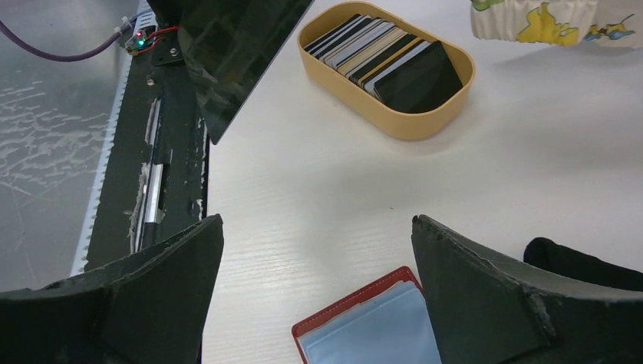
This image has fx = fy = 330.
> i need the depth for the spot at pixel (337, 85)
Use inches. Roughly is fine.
13 in
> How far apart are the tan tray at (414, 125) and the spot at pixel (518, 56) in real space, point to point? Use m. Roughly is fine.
0.17 m
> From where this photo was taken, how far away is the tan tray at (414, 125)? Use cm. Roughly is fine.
30 cm
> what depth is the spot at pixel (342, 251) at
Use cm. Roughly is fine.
28 cm
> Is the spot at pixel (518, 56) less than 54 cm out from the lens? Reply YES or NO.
YES
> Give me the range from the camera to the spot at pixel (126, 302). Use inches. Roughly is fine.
3 in
